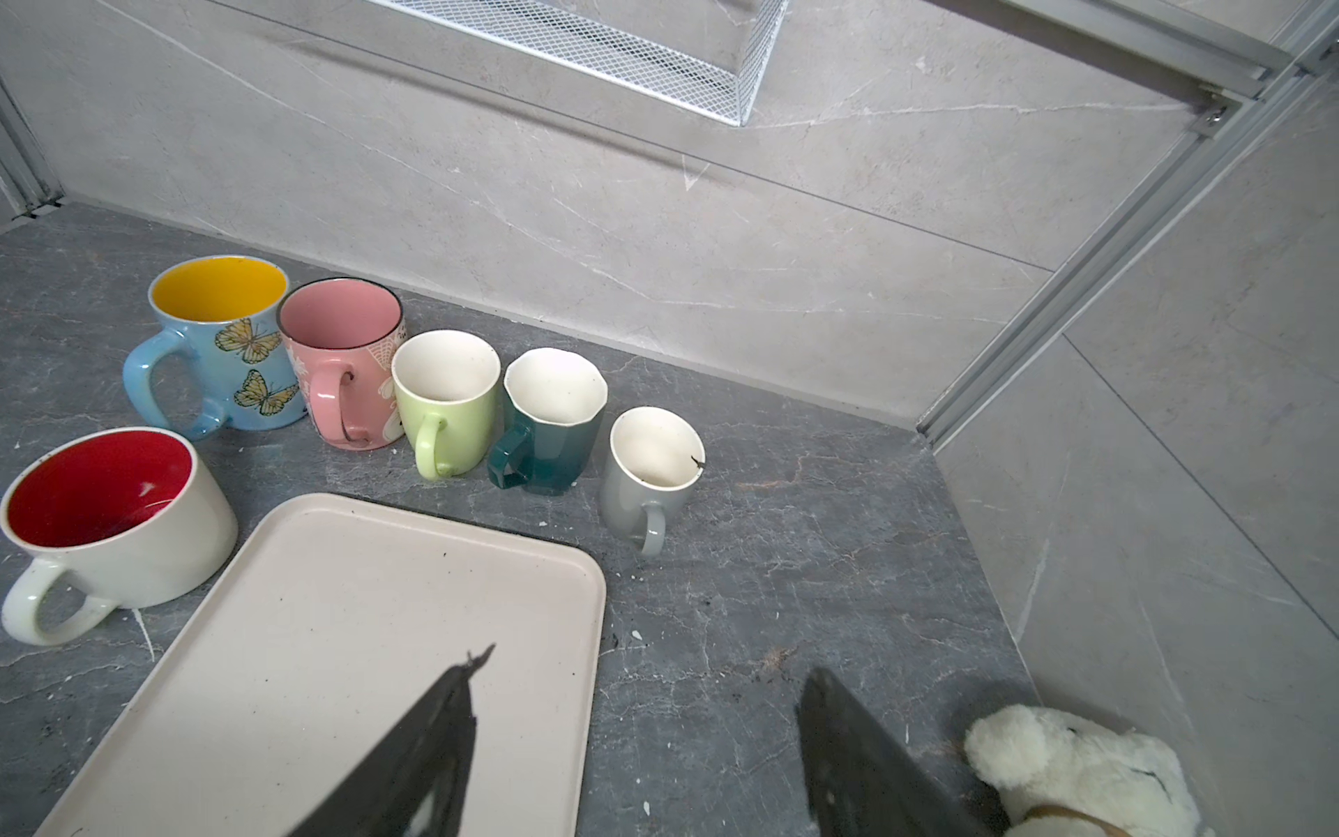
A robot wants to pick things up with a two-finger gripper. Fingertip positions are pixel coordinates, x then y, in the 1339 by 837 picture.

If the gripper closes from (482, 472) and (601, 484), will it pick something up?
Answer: No

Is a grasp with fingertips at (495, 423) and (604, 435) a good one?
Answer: Yes

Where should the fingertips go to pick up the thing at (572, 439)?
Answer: [[496, 416], [603, 435]]

